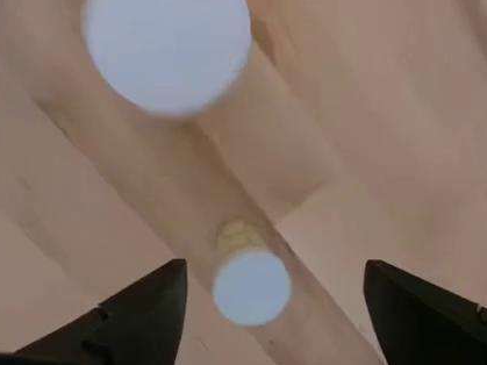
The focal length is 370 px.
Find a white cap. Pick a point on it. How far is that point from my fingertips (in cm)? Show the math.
Where the fingertips would meet: pixel (280, 273), depth ~ 10.9 cm
White cap: pixel (169, 43), depth ~ 9.5 cm
Ahead = object depth - fingertip depth = 9.5 - 10.9 = -1.4 cm
Right of the fingertips ~ -3.0 cm
Down from the fingertips ~ -6.1 cm
Straight-line distance = sqrt(ahead**2 + right**2 + down**2) = sqrt((-1.4)**2 + (-3.0)**2 + (-6.1)**2) = 6.9 cm
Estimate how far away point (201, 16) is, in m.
0.095
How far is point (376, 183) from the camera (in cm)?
17.7
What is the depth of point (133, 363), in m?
0.066
